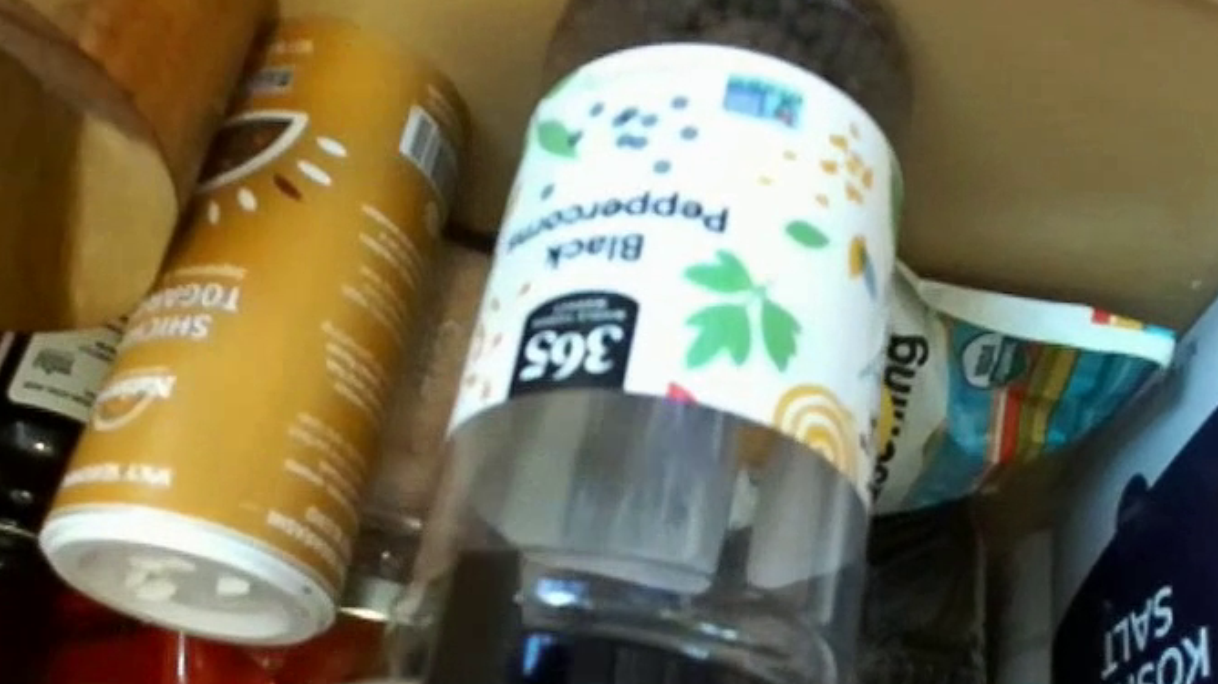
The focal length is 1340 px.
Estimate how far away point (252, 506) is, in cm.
21.4
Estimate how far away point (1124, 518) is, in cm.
31.1
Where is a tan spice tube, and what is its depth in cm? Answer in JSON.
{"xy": [199, 531], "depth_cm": 21.0}
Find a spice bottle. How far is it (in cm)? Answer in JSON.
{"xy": [660, 440], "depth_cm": 17.7}
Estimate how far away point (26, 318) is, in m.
0.246
